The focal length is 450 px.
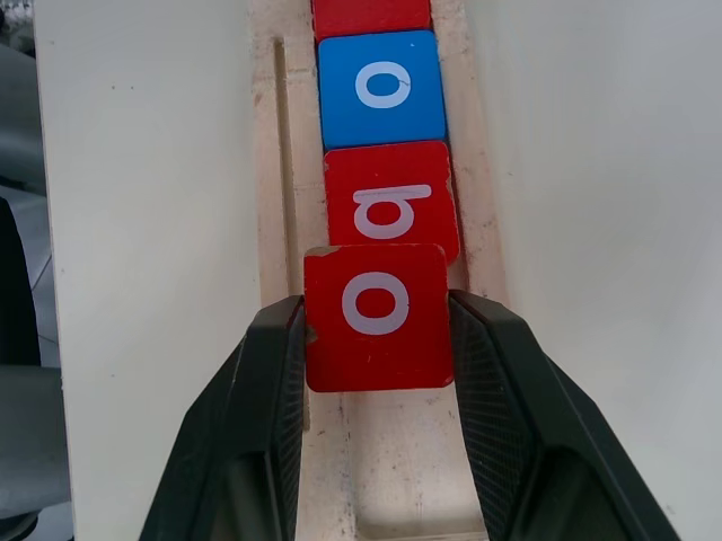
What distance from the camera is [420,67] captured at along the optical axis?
0.117 metres

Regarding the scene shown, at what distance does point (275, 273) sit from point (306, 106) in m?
0.047

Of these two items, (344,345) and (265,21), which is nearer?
(344,345)

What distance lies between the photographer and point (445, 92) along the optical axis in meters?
0.123

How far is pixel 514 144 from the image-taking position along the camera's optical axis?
0.398 feet

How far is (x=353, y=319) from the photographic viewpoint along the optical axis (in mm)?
93

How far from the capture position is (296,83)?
12.5 centimetres

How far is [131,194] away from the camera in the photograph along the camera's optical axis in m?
0.132

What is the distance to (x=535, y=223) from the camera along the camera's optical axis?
0.118m

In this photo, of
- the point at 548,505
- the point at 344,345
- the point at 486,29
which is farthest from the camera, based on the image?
the point at 486,29

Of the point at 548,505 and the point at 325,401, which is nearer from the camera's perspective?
the point at 548,505

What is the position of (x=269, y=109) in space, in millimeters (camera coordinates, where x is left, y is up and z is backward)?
(24, 45, -125)

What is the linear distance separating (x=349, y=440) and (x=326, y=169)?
6.8cm

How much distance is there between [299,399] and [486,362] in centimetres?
3.4

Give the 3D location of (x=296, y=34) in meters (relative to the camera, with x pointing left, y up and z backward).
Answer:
(0.016, 0.068, -0.127)

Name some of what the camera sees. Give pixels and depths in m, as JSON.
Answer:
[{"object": "long pale wooden tray", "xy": [266, 168], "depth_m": 0.122}]

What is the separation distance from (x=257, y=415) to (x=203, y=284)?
7.1 cm

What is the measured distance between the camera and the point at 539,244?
0.117 meters
